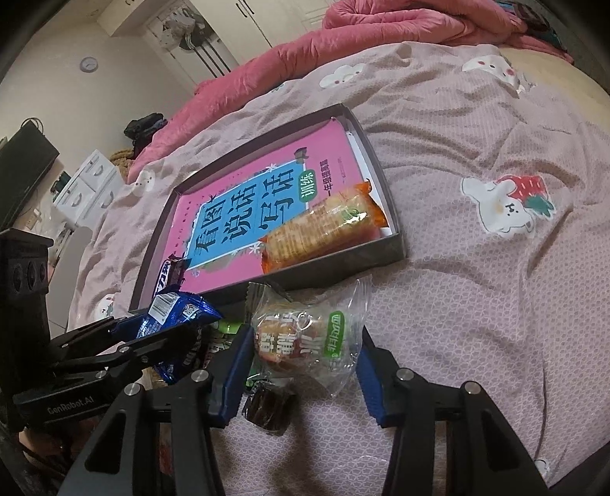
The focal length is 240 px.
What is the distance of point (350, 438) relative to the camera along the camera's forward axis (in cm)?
9.9

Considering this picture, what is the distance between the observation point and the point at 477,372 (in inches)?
3.45

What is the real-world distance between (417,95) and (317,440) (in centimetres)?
35.2

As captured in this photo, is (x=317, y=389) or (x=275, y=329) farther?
(x=317, y=389)

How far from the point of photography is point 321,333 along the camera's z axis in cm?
9.6

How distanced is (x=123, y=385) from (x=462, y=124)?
34.6 centimetres

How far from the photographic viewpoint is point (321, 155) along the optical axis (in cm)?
25.7

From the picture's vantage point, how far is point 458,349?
0.10 metres

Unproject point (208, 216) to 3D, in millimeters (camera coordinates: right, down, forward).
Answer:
(-130, -44, 299)

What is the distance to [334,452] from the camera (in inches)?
3.82

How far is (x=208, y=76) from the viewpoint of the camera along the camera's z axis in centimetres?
243.0

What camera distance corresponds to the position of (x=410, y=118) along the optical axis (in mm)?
211

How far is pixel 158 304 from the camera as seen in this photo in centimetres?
15.0

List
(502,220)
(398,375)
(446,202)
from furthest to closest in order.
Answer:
(446,202) → (502,220) → (398,375)

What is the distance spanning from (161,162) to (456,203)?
24.82 inches

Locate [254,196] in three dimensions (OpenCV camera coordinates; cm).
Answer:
(-5.8, -6.0, 26.9)

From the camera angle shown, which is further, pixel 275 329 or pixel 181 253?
pixel 181 253

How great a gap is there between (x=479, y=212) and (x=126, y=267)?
504 mm

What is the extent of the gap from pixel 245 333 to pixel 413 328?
0.09 meters

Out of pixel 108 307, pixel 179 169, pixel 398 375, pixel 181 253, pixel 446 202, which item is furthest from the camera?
pixel 179 169

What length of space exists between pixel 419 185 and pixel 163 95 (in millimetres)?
3249

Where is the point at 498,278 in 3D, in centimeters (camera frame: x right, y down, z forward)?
(11.7, 1.6, 10.8)

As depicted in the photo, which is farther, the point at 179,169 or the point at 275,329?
the point at 179,169
